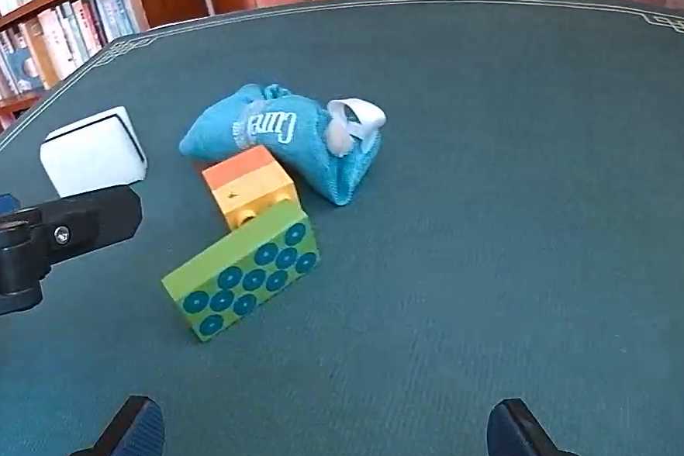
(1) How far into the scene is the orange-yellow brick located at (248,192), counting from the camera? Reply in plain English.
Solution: Relative to the camera, the orange-yellow brick located at (248,192) sits at a depth of 7.6 inches.
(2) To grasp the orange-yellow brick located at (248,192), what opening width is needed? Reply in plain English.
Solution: The orange-yellow brick located at (248,192) measures 1.2 inches across.
